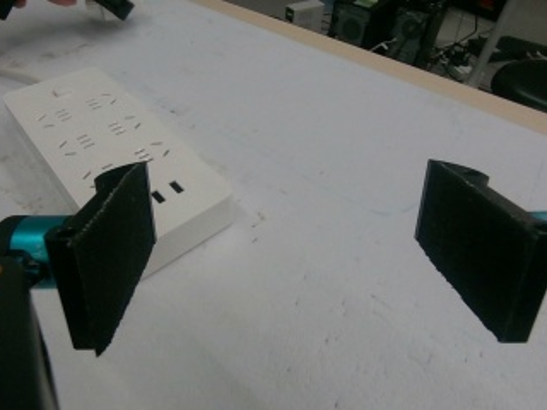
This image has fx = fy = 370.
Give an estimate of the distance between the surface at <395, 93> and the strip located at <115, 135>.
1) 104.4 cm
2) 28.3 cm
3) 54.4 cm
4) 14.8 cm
2
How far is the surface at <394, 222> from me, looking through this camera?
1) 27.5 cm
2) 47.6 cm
1
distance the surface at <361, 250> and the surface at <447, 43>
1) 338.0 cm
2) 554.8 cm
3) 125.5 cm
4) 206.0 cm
4
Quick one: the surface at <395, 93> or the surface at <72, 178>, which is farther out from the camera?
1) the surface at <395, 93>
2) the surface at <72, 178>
1
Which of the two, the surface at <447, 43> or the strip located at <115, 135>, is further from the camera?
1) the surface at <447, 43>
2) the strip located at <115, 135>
1
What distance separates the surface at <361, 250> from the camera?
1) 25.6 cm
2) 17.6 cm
1
